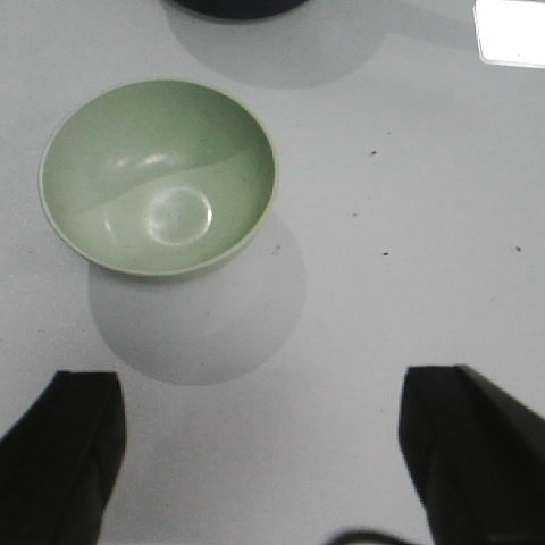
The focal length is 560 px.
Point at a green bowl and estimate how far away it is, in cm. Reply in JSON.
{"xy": [159, 181], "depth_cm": 38.4}
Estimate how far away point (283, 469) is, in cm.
30.8
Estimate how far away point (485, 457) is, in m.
0.09
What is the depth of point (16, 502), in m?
0.08
